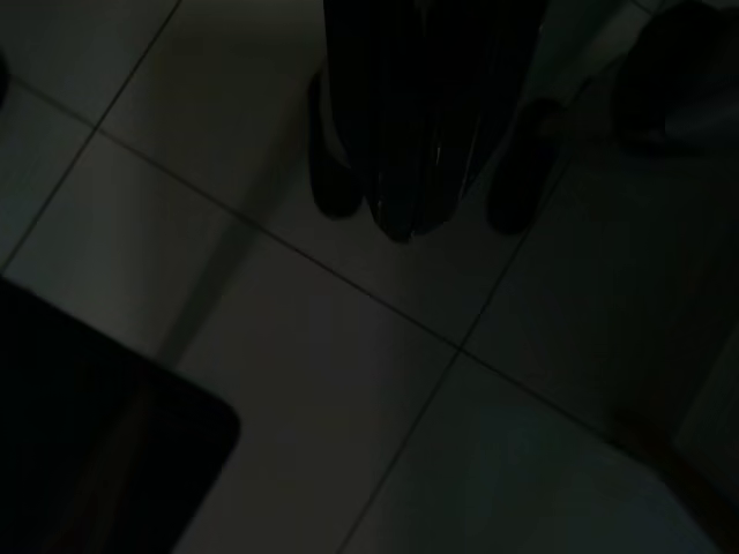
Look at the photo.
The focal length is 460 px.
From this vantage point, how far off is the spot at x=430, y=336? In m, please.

about 0.628 m

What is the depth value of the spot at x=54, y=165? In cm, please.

about 60.4 cm

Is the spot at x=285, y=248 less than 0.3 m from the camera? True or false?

false

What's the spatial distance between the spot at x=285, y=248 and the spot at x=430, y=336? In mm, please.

about 229 mm

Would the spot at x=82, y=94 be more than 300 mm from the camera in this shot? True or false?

true

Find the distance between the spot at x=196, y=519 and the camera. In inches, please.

about 24.5 in

